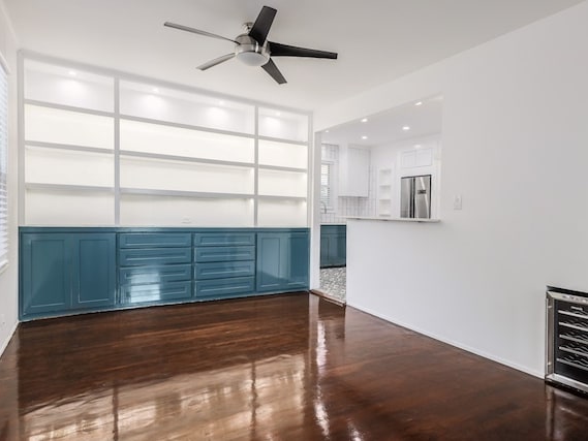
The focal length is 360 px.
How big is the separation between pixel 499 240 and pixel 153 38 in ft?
11.2

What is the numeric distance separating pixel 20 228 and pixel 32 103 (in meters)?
1.29

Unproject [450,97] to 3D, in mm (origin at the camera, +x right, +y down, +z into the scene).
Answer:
(1454, -1145, 3353)

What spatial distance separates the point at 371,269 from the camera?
426 cm

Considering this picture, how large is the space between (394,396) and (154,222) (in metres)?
3.57

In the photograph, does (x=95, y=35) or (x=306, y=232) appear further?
(x=306, y=232)

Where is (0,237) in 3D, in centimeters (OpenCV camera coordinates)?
(-229, 13, 283)

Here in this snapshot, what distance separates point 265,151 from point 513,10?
3579 mm

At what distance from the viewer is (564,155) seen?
251cm

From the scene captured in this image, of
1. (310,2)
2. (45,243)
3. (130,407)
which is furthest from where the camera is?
(45,243)

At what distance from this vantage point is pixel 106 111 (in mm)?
4297

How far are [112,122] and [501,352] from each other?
4662 mm

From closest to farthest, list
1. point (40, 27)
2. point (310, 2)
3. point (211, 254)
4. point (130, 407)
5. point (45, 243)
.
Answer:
point (130, 407)
point (310, 2)
point (40, 27)
point (45, 243)
point (211, 254)

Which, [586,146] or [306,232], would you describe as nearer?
[586,146]

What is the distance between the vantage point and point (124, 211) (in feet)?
14.7

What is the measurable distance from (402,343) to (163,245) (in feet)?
9.52

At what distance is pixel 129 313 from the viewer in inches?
161

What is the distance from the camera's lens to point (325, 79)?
4029mm

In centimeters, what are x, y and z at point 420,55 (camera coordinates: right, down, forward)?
(117, -154, 335)

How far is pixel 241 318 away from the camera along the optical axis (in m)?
3.94

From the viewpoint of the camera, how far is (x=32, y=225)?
12.4 ft

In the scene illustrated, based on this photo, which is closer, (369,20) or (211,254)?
(369,20)

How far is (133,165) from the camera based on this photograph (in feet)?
14.9
